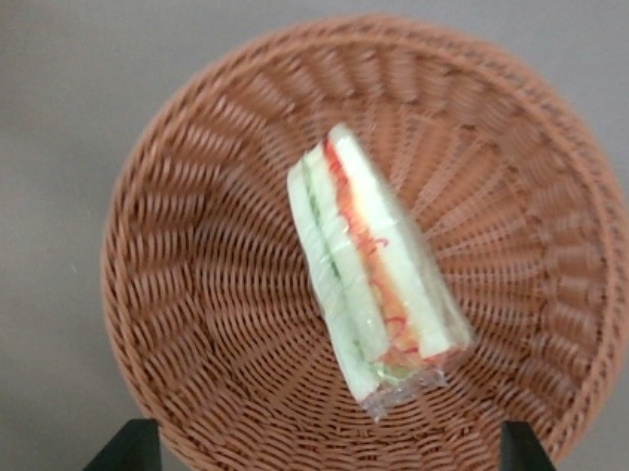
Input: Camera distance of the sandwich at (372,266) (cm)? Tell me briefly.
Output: The sandwich at (372,266) sits about 26.6cm away.
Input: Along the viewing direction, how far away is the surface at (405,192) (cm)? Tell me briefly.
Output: Close to 33.8cm.
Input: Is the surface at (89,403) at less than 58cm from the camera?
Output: yes
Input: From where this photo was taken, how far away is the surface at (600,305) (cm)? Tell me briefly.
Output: 30.0cm.
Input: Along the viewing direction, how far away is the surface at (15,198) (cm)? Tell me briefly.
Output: The surface at (15,198) sits about 39.3cm away.
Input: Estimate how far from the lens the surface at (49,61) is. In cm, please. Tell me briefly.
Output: About 37.6cm.
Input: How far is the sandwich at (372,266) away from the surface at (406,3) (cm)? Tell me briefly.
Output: Estimated: 17.1cm.
